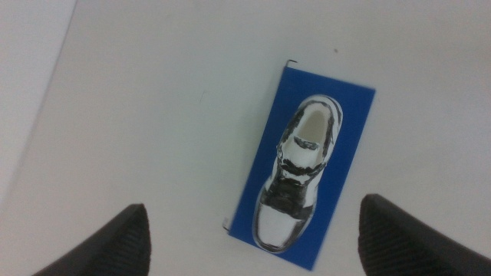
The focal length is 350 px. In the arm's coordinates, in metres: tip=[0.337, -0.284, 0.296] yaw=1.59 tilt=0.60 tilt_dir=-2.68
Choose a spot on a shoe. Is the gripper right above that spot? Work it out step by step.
Shoe: at (298, 176)
Going straight down, the gripper lands at: (323, 200)
Gap right in the image ≈ -0.016 m
Gap up in the image ≈ 0.023 m
Image right, in the arm's axes = (cos(yaw), sin(yaw)) = (cos(1.59), sin(1.59)) = (-0.019, 1.000)
Image up, in the arm's axes = (-sin(yaw), cos(yaw)) = (-1.000, -0.019)
Move = gap right · image right + gap up · image up = -0.016 · (-0.019, 1.000) + 0.023 · (-1.000, -0.019) = (-0.023, -0.016) m
Goal = tip + move = (0.337, -0.284) + (-0.023, -0.016) = (0.314, -0.300) m
Distance to move = √((-0.023)² + (-0.016)²) = 0.028 m
Lined up (within 0.02 m)? 0.028 ≥ 0.02, so no
